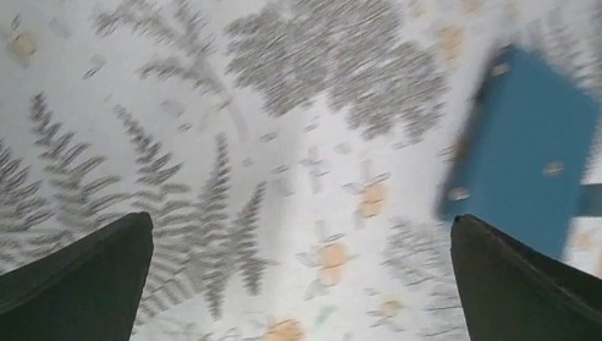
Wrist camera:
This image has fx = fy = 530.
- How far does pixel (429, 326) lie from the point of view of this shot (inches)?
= 10.6
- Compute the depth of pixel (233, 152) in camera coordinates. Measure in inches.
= 9.0
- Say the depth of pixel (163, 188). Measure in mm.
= 215
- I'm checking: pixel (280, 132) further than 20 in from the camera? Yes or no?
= no
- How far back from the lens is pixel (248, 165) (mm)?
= 230
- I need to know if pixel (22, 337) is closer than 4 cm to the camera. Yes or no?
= no
